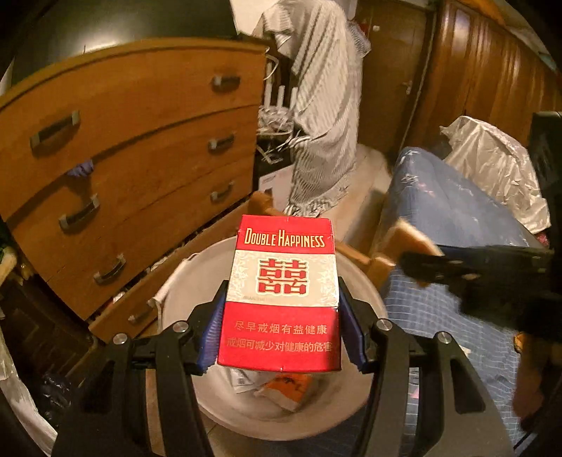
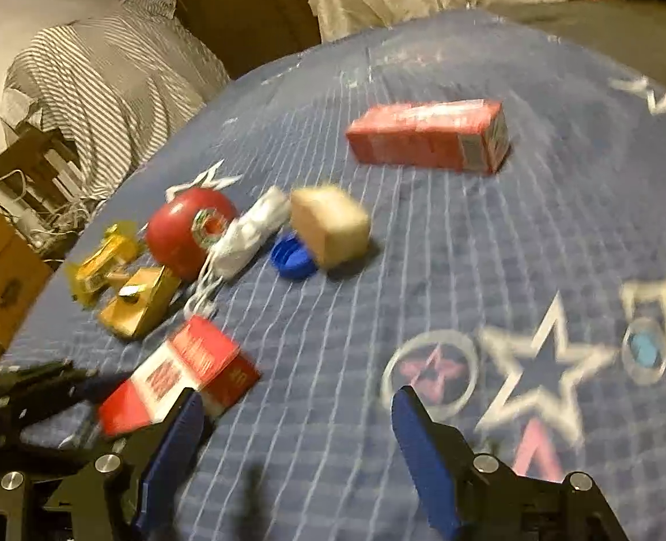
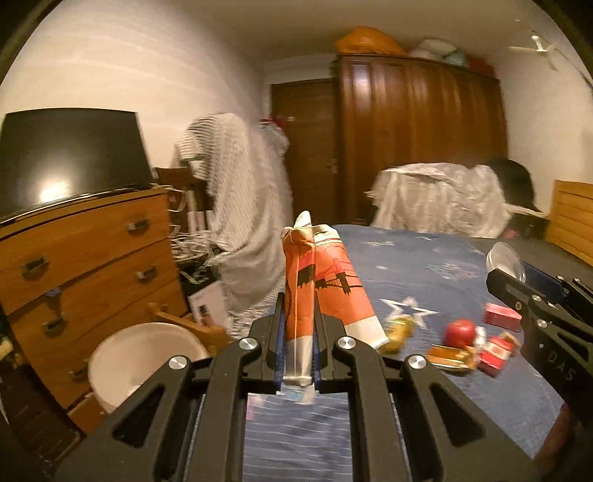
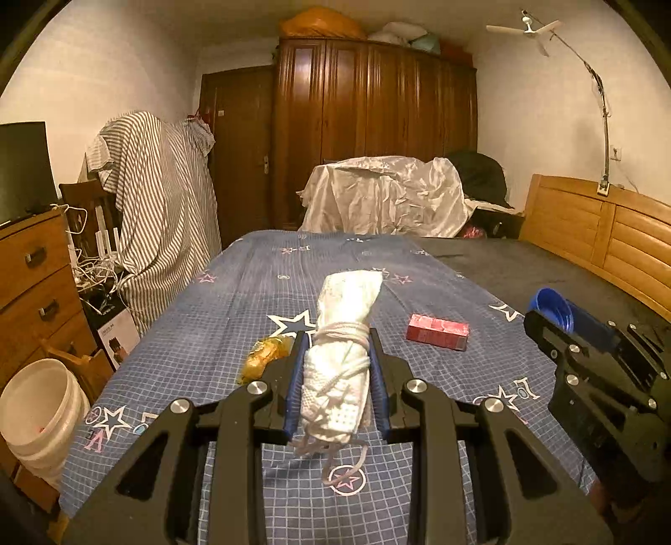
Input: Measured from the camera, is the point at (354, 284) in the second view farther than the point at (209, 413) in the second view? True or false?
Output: true
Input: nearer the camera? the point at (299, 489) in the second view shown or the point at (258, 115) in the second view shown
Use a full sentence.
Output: Of the point at (299, 489) in the second view shown and the point at (258, 115) in the second view shown, the camera is closer to the point at (299, 489) in the second view shown.
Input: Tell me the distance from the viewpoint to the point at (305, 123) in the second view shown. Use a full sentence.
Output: The camera is separated from the point at (305, 123) in the second view shown by 44.1 centimetres.
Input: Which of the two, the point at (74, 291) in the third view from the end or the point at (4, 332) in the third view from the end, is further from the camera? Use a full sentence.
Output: Checking the point at (74, 291) in the third view from the end against the point at (4, 332) in the third view from the end, the farther from the camera turns out to be the point at (4, 332) in the third view from the end.
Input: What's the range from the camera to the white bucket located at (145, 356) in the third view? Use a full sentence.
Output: From where the picture was taken, the white bucket located at (145, 356) in the third view is about 36.5 centimetres away.
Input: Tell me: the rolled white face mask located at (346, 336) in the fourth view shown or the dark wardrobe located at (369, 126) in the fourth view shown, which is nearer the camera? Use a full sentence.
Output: The rolled white face mask located at (346, 336) in the fourth view shown and the dark wardrobe located at (369, 126) in the fourth view shown differ in depth, and the closer of them is the rolled white face mask.
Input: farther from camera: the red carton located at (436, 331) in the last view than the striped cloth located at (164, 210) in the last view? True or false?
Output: false
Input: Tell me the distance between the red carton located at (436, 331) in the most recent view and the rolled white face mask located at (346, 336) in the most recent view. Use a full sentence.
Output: The distance of the red carton located at (436, 331) in the most recent view from the rolled white face mask located at (346, 336) in the most recent view is about 41.6 centimetres.
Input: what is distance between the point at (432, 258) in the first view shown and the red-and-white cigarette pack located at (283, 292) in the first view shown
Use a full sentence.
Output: The point at (432, 258) in the first view shown and the red-and-white cigarette pack located at (283, 292) in the first view shown are 8.4 centimetres apart.
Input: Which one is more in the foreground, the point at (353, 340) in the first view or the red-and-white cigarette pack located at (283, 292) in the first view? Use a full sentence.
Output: Of the point at (353, 340) in the first view and the red-and-white cigarette pack located at (283, 292) in the first view, the camera is closer to the point at (353, 340) in the first view.
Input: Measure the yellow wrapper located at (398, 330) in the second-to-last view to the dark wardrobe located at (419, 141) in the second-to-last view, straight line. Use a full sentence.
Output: Taking depth into account, the yellow wrapper located at (398, 330) in the second-to-last view and the dark wardrobe located at (419, 141) in the second-to-last view are 201.5 centimetres apart.
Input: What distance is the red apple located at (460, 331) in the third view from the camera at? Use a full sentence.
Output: The red apple located at (460, 331) in the third view appears at a camera distance of 33.3 centimetres.
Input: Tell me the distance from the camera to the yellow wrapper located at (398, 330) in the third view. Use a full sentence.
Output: The yellow wrapper located at (398, 330) in the third view lies at roughly 37.9 centimetres from the camera.
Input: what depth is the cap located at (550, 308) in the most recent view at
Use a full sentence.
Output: Seen from the camera, the cap located at (550, 308) in the most recent view lies at a depth of 14.5 centimetres.
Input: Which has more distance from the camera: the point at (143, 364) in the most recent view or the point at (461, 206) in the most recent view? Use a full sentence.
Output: Between the point at (461, 206) in the most recent view and the point at (143, 364) in the most recent view, the more distant from the lens is the point at (461, 206) in the most recent view.
